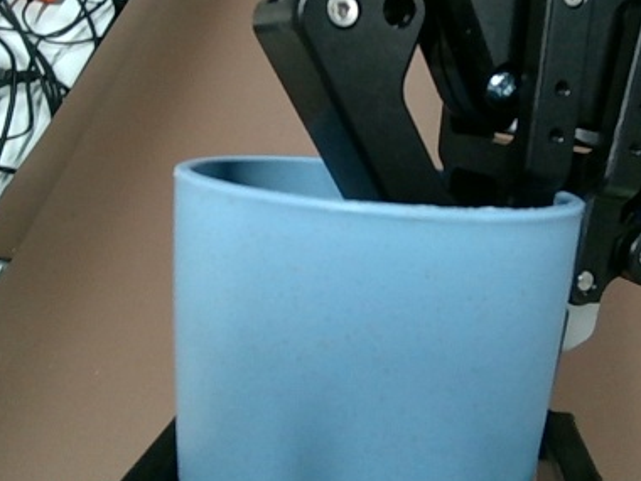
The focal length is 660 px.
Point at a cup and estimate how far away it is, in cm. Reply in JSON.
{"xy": [361, 382], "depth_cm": 10.0}
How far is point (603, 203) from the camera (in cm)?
15.3
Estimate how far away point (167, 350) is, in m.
0.560
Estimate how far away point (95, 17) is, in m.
0.777
